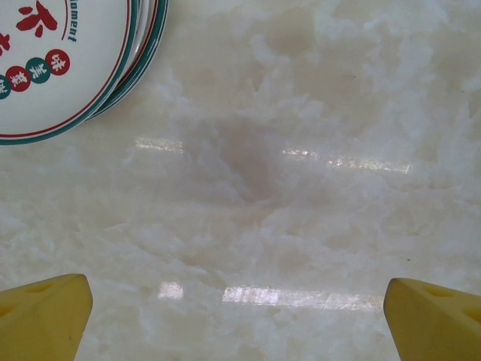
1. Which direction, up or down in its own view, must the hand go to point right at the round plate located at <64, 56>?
Needs to go up.
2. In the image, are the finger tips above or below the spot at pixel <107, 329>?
The finger tips appear above the spot at pixel <107, 329> in the image.
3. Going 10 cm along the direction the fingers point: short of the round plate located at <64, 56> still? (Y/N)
Y.
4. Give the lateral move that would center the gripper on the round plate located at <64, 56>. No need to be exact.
12 cm left, roughly.
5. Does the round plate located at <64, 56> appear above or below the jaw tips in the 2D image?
In the 2D image, the round plate located at <64, 56> is above the jaw tips.
